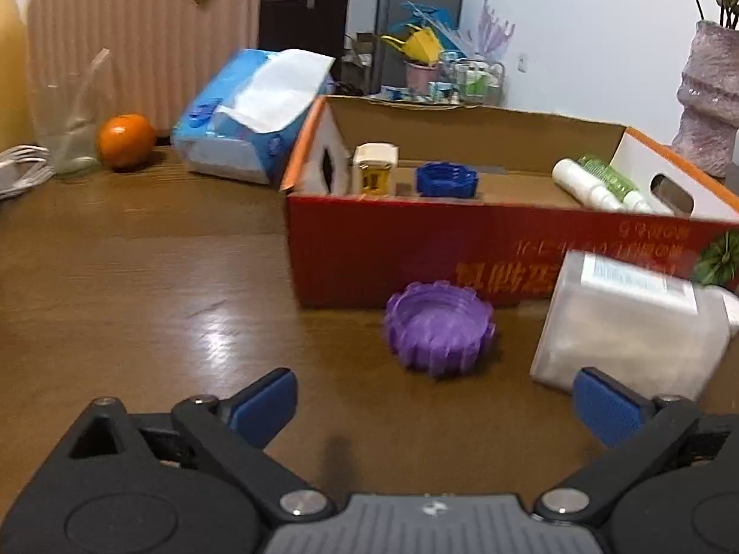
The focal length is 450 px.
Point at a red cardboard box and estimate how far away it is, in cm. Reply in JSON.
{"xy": [503, 244], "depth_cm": 23.7}
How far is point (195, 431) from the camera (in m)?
0.076
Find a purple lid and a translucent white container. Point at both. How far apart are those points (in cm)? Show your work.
Purple lid: pixel (440, 328), depth ≈ 21.6 cm
Translucent white container: pixel (653, 331), depth ≈ 17.6 cm
Difference across the image ≈ 9.2 cm
Depth difference = 21.6 - 17.6 = 4.0 cm
Straight-line distance = sqrt(difference across the image^2 + depth difference^2) = sqrt(9.2^2 + 4.0^2) = 10.0 cm
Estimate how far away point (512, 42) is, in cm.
192.0
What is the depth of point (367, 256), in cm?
22.8
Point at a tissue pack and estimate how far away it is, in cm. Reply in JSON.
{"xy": [240, 128], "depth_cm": 32.7}
